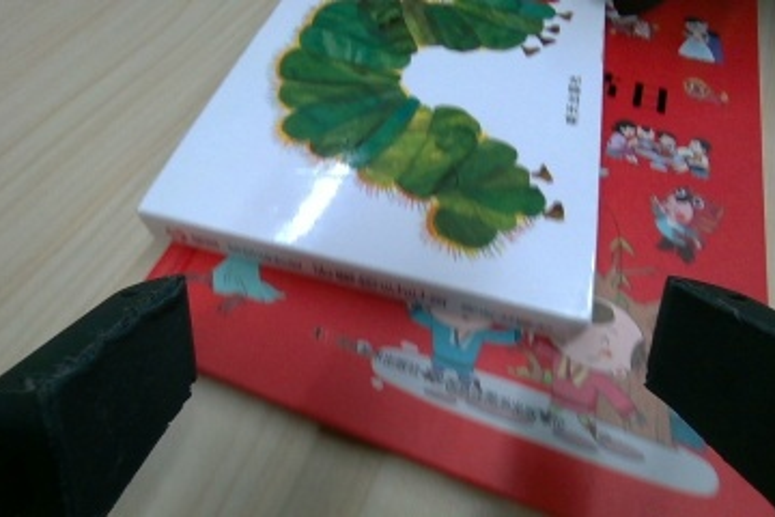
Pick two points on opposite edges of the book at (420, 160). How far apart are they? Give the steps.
Actual size ~ 13.1 cm
Opposite edges: (177, 150), (597, 168)
Apparent size = sqrt((597 - 177)**2 + (168 - 150)**2) = 420 px
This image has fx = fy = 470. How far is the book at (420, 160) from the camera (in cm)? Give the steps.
Depth = focal length * actual size / apparent size = 470 * 13.1 / 420 = 14.7 cm
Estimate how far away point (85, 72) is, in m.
0.205
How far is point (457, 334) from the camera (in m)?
0.130
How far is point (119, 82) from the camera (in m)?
0.202
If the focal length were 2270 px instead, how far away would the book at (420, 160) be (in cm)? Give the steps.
Depth = focal length * actual size / apparent size = 2270 * 13.1 / 420 = 70.8 cm
